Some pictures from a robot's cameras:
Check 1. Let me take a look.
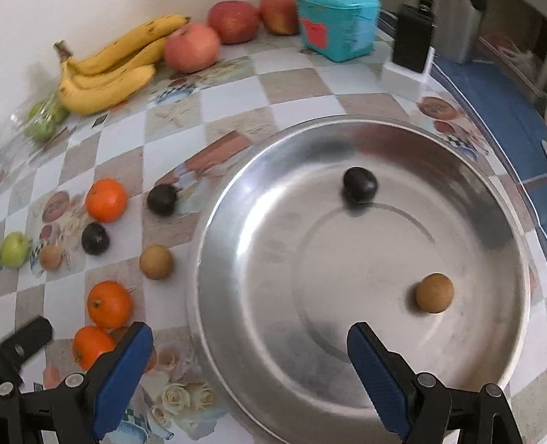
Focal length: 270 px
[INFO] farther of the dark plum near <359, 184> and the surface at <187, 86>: The surface at <187, 86>
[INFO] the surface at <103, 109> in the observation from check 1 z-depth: 30 centimeters
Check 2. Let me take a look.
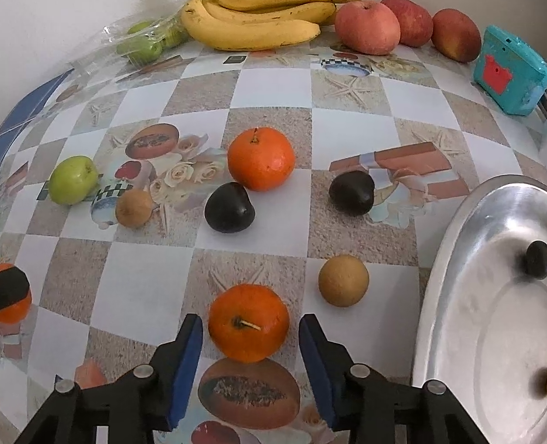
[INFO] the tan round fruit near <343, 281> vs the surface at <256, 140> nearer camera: The tan round fruit near <343, 281>
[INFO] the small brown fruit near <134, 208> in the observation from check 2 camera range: 15 centimeters
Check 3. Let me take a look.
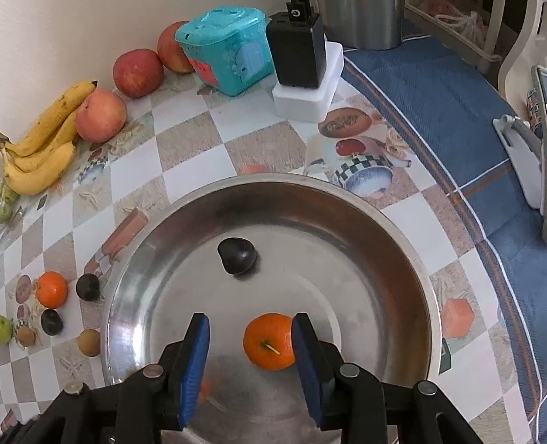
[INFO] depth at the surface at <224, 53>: 22 centimeters
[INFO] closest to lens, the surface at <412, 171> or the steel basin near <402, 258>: The steel basin near <402, 258>
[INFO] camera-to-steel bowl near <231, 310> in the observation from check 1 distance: 16 centimeters
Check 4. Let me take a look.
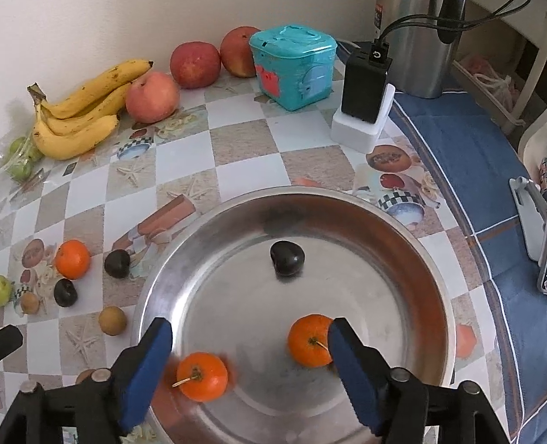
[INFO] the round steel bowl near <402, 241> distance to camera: 19 centimeters
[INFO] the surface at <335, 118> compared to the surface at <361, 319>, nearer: The surface at <361, 319>
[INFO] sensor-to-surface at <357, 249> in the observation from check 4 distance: 21 centimeters
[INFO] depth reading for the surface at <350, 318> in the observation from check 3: 17 centimeters
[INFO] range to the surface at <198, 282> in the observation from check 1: 15 centimeters
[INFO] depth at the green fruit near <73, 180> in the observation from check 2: 16 centimeters
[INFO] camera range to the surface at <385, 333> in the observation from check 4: 18 centimeters
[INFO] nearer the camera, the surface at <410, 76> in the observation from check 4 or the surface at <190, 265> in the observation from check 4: The surface at <190, 265> in the observation from check 4
